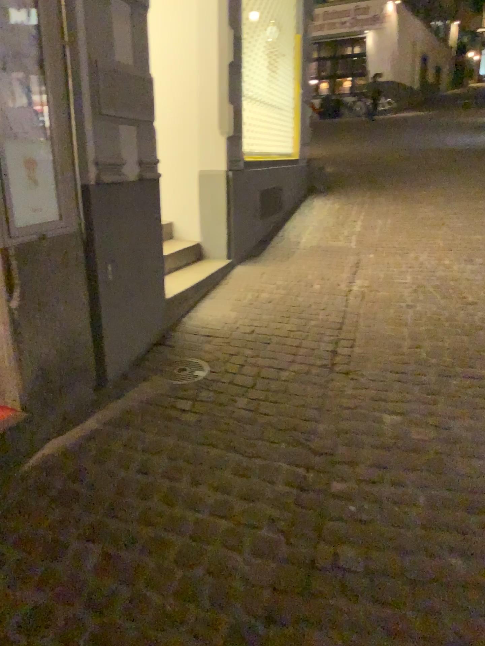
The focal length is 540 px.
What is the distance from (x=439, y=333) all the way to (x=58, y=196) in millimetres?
2303

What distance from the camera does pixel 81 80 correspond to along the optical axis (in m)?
2.24

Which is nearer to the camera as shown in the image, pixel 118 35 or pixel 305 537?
pixel 305 537

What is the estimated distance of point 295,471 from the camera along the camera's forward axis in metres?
2.12

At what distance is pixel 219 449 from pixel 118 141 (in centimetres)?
151

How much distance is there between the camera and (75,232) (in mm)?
2357

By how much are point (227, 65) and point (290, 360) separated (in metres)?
2.52

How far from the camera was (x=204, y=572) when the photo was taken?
1.67 m

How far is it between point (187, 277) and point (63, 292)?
1729mm

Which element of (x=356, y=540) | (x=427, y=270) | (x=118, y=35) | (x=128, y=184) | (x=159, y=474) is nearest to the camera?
(x=356, y=540)

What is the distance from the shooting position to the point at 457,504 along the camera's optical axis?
1.93 m

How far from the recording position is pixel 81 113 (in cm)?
229

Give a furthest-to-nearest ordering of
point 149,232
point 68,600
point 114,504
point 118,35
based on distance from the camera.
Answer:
point 149,232 → point 118,35 → point 114,504 → point 68,600

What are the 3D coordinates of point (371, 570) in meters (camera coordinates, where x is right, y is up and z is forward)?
(0.41, -0.80, 1.67)

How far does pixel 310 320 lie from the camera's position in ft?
11.5

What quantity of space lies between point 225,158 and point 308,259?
1.12 metres

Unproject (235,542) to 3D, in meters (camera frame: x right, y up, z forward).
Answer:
(-0.02, -0.76, 1.79)

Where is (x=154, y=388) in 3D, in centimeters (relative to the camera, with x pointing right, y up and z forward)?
(-44, -37, 270)

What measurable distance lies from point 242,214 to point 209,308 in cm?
130

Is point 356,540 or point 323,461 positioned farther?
point 323,461

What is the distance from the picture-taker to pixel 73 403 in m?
2.39

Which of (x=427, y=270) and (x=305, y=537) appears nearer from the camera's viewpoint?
(x=305, y=537)

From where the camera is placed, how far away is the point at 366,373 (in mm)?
2850
